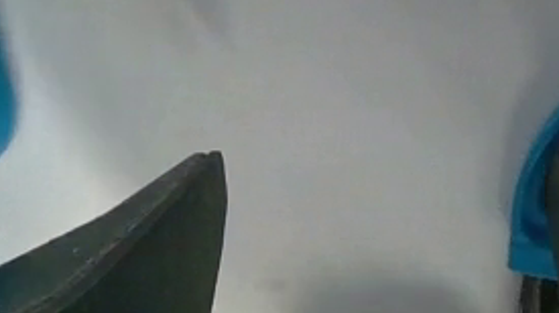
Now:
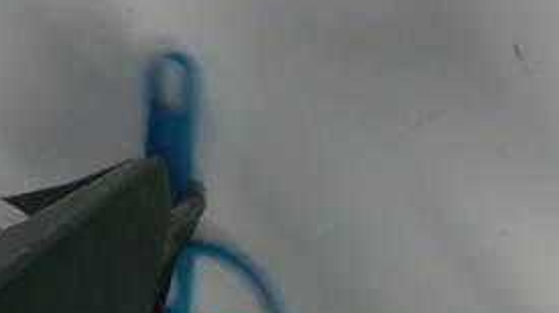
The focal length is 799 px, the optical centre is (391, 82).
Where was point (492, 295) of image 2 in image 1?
out of view
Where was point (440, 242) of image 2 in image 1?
out of view
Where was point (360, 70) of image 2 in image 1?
out of view
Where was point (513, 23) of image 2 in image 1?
out of view
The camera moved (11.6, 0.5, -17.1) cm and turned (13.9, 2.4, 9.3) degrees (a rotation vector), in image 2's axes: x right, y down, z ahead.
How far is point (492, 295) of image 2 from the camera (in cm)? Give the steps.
In image 1: out of view, so can't triangulate
Depth by eye: about 29.7 cm
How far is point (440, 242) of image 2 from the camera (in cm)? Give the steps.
In image 1: out of view, so can't triangulate
Depth by eye: about 29.7 cm
